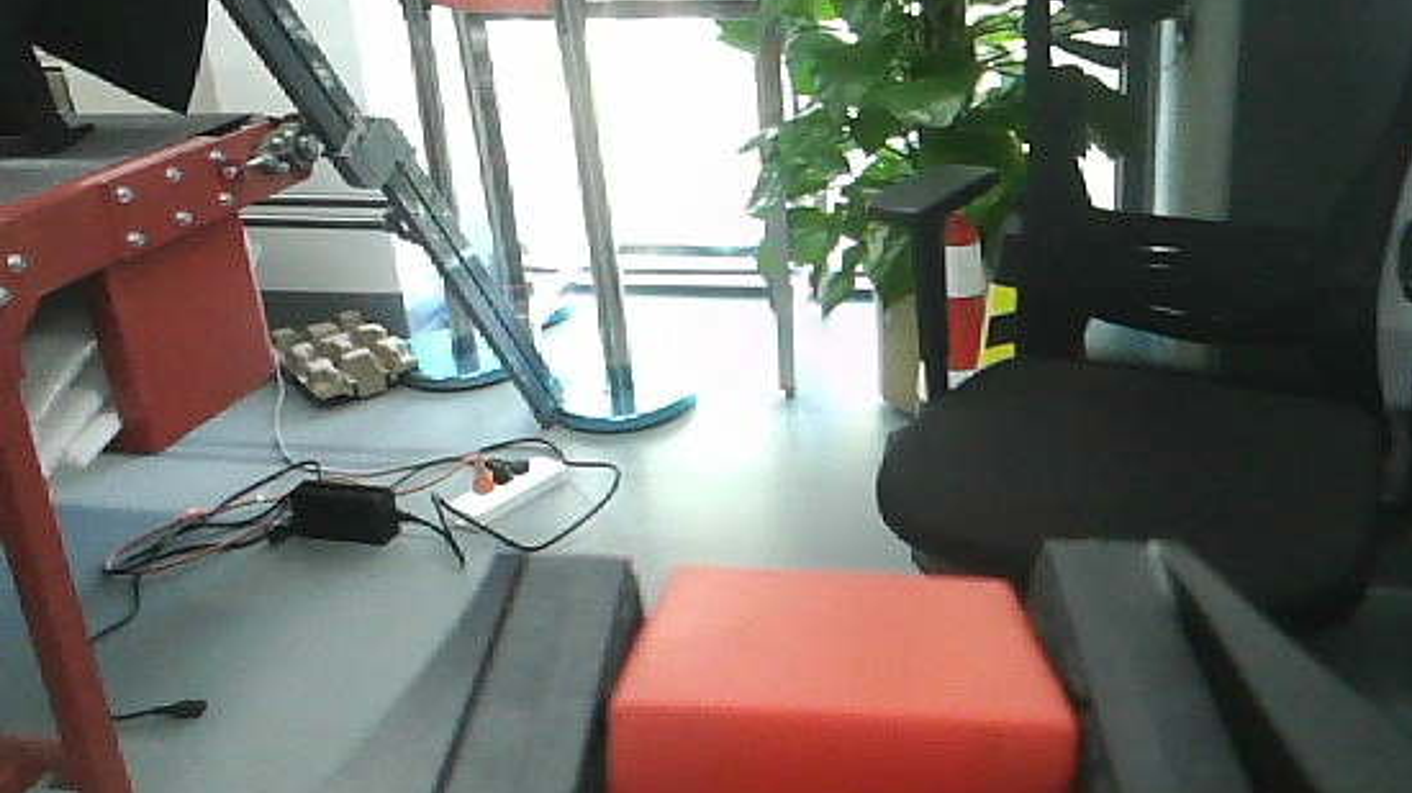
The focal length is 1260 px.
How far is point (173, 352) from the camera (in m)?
1.525
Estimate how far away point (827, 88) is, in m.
2.056
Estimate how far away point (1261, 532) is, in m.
1.163
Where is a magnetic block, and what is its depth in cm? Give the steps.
Location: (848, 745)
Opposite edges: (609, 755), (1074, 755)
Span in pixels = 1074 - 609 = 465 px
Real span ≈ 3.0 cm
Distance = focal length × real span / span in pixels = 1260 × 3.0 / 465 = 8.1 cm
